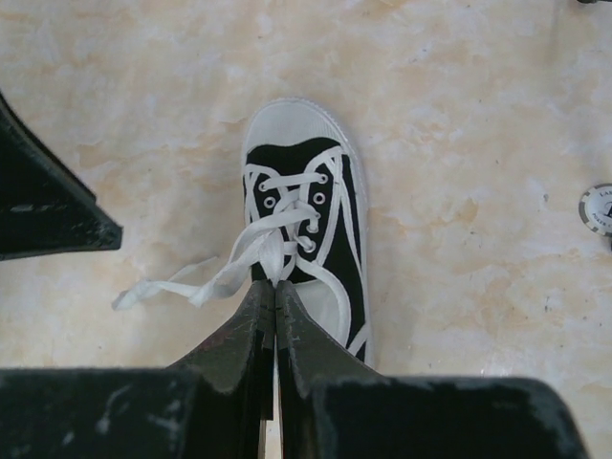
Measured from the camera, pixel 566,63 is 34.1 centimetres away.
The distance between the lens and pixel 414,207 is 33.6 centimetres.
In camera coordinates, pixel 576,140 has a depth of 32.7 centimetres.
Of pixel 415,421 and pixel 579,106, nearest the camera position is pixel 415,421.
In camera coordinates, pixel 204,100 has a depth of 38.9 centimetres.
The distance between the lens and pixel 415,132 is 34.9 centimetres.
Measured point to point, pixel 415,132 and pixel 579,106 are 12.5 centimetres apart.
